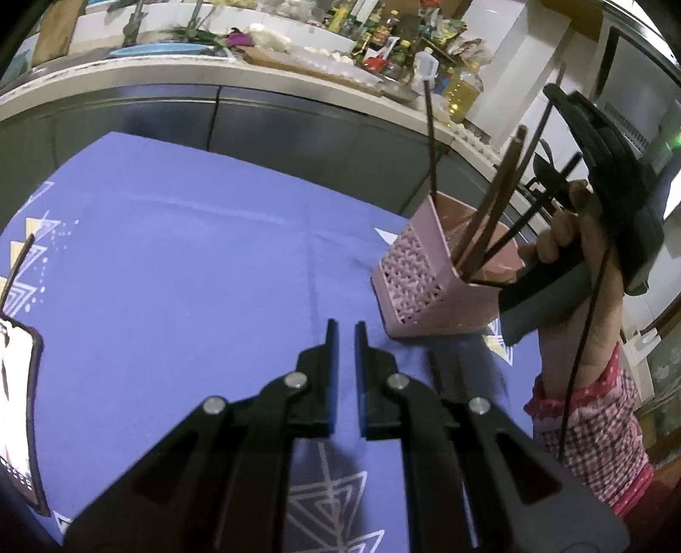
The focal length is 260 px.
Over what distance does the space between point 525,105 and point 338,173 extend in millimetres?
1046

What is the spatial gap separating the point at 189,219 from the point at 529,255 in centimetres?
30.4

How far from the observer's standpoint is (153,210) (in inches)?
8.60

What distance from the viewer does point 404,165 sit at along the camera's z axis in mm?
800

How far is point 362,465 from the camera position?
163mm

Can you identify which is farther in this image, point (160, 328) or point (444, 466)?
point (160, 328)

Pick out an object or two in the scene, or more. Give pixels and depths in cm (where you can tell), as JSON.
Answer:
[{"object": "phone", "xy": [17, 413]}, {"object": "pink holder", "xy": [419, 279], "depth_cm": 21.8}]

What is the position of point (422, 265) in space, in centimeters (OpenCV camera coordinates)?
(6.6, -0.3, 21.6)

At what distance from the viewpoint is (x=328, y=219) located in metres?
0.33

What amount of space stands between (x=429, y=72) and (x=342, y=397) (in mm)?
1147

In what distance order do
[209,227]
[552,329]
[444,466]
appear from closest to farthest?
[444,466], [552,329], [209,227]

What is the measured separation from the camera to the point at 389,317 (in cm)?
25.1

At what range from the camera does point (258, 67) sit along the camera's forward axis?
0.39 m

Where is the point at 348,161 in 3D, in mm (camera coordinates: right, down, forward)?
(9, -296, 685)

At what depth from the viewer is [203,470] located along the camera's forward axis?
0.132ft

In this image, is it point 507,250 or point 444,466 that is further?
point 507,250

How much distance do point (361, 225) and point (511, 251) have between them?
205 mm

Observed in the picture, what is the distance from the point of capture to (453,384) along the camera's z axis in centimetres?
24.7
